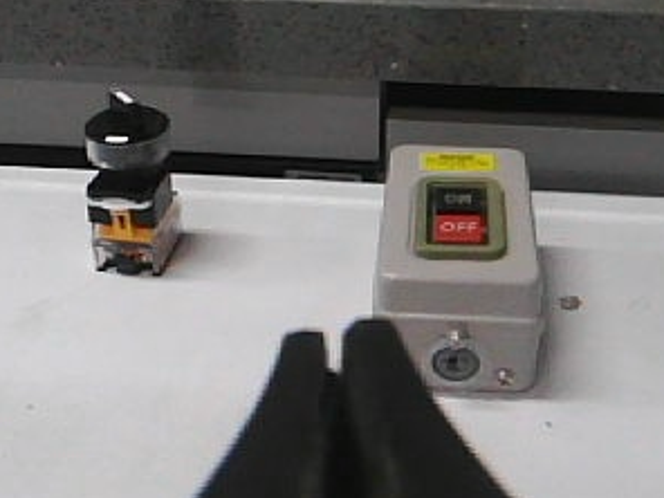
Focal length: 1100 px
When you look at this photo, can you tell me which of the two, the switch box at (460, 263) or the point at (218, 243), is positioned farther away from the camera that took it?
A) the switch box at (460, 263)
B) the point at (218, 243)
B
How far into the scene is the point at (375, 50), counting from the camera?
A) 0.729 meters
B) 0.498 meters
B
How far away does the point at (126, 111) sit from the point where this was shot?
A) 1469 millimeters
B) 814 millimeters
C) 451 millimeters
C
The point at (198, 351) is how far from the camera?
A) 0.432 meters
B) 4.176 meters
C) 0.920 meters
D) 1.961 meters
A
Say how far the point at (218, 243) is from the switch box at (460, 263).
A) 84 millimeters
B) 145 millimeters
B
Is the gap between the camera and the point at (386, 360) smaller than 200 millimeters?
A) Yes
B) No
A
